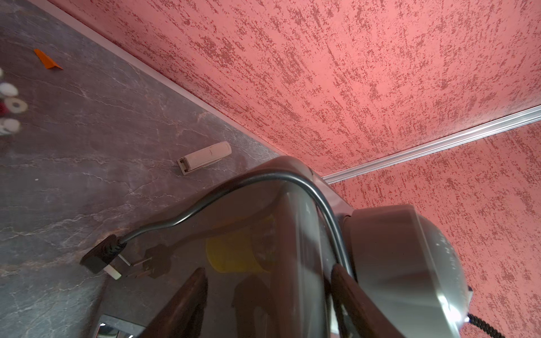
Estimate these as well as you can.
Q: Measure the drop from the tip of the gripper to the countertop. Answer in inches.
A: 9.8 inches
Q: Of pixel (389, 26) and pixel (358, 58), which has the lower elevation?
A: pixel (358, 58)
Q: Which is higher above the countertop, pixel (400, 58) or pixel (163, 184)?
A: pixel (400, 58)
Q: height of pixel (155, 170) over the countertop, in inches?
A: 0.0 inches
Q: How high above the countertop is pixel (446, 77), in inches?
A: 18.1 inches
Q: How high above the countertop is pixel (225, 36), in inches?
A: 5.5 inches
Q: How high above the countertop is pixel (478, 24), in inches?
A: 19.6 inches
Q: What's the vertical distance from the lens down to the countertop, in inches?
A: 12.5 inches
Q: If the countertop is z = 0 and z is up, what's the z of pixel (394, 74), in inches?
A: 14.3 inches
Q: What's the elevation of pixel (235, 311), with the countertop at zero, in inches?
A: 9.1 inches
